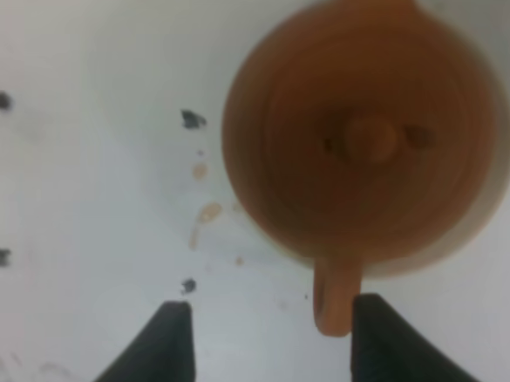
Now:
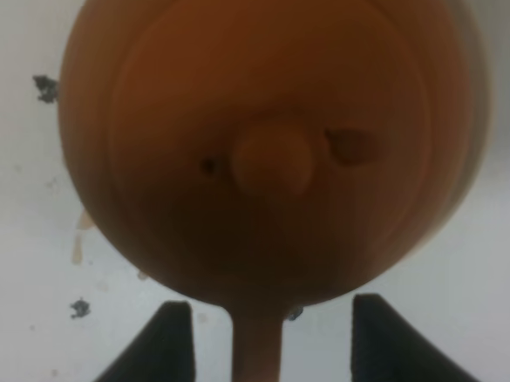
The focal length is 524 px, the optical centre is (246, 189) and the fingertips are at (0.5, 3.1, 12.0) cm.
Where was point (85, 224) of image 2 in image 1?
[203, 219]
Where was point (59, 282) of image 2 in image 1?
[176, 262]
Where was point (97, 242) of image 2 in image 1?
[209, 234]
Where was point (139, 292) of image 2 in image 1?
[236, 276]
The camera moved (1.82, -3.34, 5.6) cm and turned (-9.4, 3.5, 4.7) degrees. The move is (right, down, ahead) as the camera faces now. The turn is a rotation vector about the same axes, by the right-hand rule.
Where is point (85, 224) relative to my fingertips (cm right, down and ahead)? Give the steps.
Same point in image 1: (203, 219)
Lens distortion: small
With the camera's turn undone = (203, 219) rotated by (9.4, -3.5, -4.7) degrees = (169, 138)
Parallax in y = 138 - 224 = -86 px
Pixels from centre = 138 - 189 = -51 px
Depth = (focal length * move down - pixels from centre * move ahead) / parallax = (524 * (-3.34) - (-51) * 5.6) / (-86) = (-1750.16 - (-285.6)) / (-86) = -1464.56 / (-86) = 17.0 cm
Right of the camera = (x - centre x) * depth / focal length = (85 - 246) * 17.0 / 524 = -5.2 cm
Down from the camera = (y - centre y) * depth / focal length = (224 - 189) * 17.0 / 524 = 1.1 cm
From the fingertips = (right, down, depth) - fingertips = (-5.2, 1.1, 17.0) - (0.5, 3.1, 12.0) = (-5.7, -2.0, 5.0) cm
Between the fingers? no
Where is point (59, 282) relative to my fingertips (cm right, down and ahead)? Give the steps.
Same point in image 1: (176, 262)
Lens distortion: small
With the camera's turn undone = (176, 262) rotated by (9.4, -3.5, -4.7) degrees = (147, 183)
Parallax in y = 183 - 282 = -99 px
Pixels from centre = 183 - 189 = -6 px
Depth = (focal length * move down - pixels from centre * move ahead) / parallax = (524 * (-3.34) - (-6) * 5.6) / (-99) = (-1750.16 - (-33.6)) / (-99) = -1716.56 / (-99) = 17.3 cm
Right of the camera = (x - centre x) * depth / focal length = (59 - 246) * 17.3 / 524 = -6.2 cm
Down from the camera = (y - centre y) * depth / focal length = (282 - 189) * 17.3 / 524 = 3.1 cm
From the fingertips = (right, down, depth) - fingertips = (-6.2, 3.1, 17.3) - (0.5, 3.1, 12.0) = (-6.7, 0.0, 5.3) cm
Between the fingers? no
